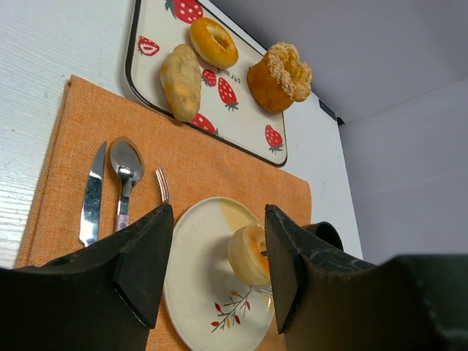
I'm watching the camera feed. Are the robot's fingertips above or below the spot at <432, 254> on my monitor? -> The robot's fingertips appear above the spot at <432, 254> in the frame.
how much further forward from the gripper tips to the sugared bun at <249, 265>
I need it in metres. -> 0.052 m from the fingertips.
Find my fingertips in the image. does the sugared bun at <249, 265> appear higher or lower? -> In the image, the sugared bun at <249, 265> appears lower than the fingertips.
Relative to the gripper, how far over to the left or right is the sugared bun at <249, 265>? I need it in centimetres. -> My estimate is 3.0 cm right.
